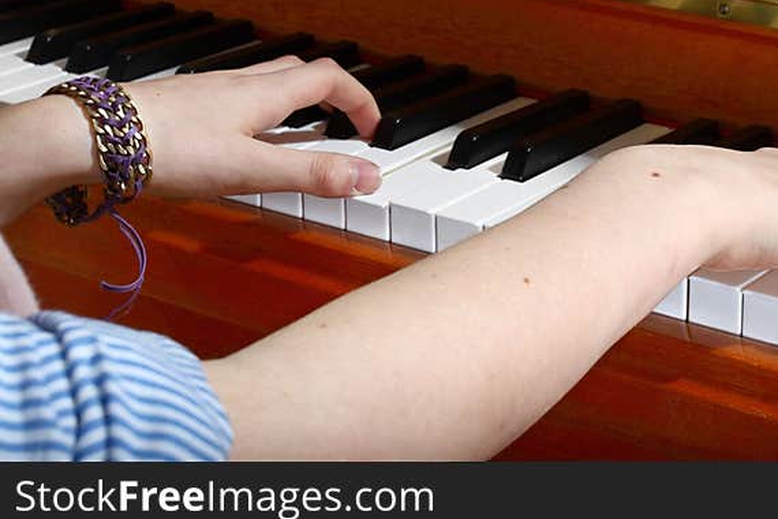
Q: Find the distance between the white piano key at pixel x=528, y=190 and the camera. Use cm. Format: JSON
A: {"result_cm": 101.7}
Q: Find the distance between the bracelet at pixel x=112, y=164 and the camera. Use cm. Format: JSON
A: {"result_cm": 100.4}
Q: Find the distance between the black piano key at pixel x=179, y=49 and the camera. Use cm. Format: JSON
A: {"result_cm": 117.9}
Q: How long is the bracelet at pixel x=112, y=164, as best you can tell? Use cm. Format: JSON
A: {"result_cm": 9.8}
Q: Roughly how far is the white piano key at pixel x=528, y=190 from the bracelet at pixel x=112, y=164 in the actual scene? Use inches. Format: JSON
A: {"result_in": 6.9}
